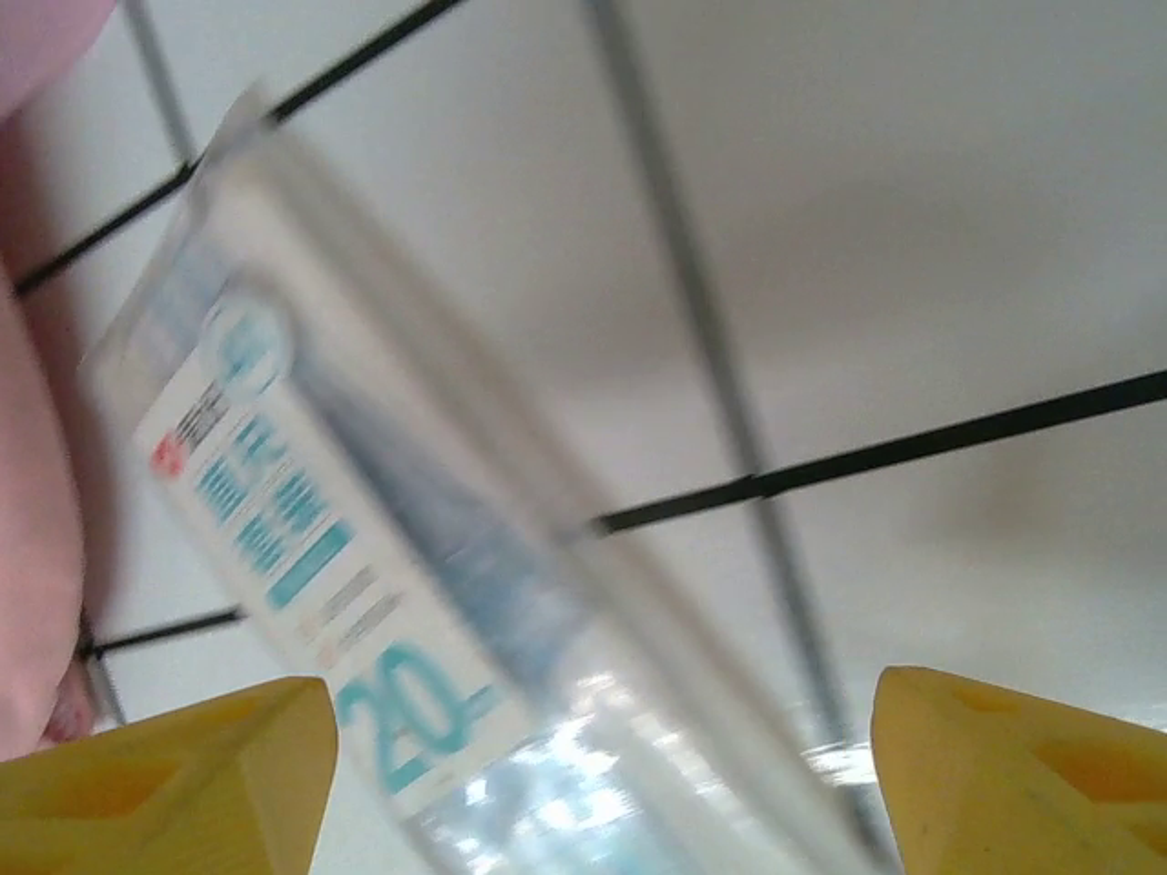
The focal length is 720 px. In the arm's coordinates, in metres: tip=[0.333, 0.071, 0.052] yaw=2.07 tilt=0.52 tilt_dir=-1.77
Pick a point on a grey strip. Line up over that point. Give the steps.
Grey strip: pixel (143, 31)
Where the gripper would land: (691, 601)
Error right in the picture ≈ -0.123 m
Error up in the picture ≈ 0.118 m
Picture right, in the arm's axes = (cos(yaw), sin(yaw)) = (cos(2.07), sin(2.07)) = (-0.479, 0.878)
Picture up, in the arm's axes = (-sin(yaw), cos(yaw)) = (-0.878, -0.479)
Move = error right × picture right + error up × picture up = -0.123 × (-0.479, 0.878) + 0.118 × (-0.878, -0.479) = (-0.045, -0.165) m
Target = tip + move = (0.333, 0.071) + (-0.045, -0.165) = (0.288, -0.094) m
Length of the move = √((-0.045)² + (-0.165)²) = 0.171 m
Lined up before the move (within 0.02 m)? 0.171 ≥ 0.02, so no
